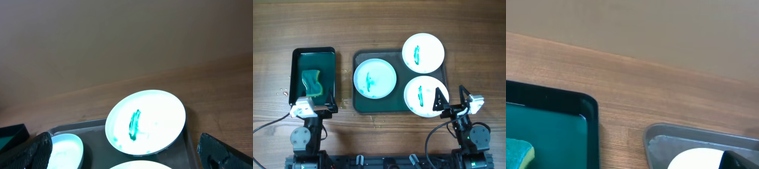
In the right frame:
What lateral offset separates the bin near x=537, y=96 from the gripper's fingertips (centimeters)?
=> 8.7 to the left
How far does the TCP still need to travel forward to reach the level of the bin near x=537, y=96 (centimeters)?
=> 23.7
